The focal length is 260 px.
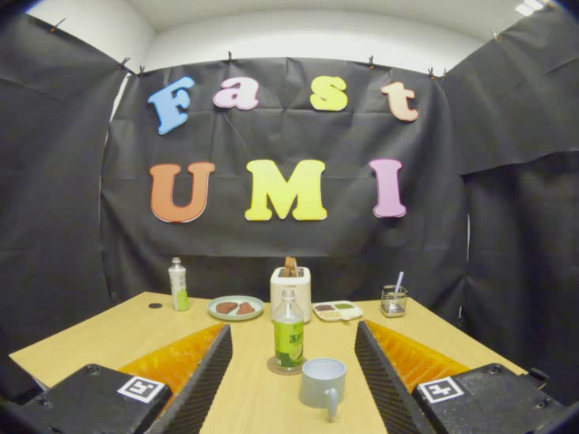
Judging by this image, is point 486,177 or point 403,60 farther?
point 403,60

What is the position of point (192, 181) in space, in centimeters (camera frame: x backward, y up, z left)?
(-106.5, 18.3, 42.9)

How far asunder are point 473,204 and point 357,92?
87.5cm

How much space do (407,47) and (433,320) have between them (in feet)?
5.916

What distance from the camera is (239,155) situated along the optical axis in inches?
42.86

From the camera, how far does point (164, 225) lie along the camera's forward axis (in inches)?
40.50

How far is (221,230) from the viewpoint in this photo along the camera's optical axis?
103.9 centimetres

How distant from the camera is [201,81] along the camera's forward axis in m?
1.129

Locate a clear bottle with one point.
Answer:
(287, 337)

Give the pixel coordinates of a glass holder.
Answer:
[393,301]

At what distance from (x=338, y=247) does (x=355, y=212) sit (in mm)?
185

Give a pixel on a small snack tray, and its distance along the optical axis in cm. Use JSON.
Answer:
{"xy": [337, 310], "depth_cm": 77.5}

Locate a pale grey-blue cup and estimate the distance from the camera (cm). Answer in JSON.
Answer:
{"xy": [323, 383], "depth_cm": 29.3}

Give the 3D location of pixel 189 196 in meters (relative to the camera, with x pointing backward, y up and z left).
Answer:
(-1.055, 0.105, 0.438)

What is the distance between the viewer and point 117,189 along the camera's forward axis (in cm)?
98.5

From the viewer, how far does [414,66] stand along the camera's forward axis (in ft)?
3.857

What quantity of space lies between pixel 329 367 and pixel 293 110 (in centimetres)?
116.5

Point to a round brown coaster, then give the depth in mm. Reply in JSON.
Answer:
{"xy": [282, 371], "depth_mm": 410}

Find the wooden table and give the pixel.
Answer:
[259,418]

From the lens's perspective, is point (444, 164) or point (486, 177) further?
point (444, 164)

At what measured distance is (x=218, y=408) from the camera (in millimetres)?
273

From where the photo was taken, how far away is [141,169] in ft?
3.457
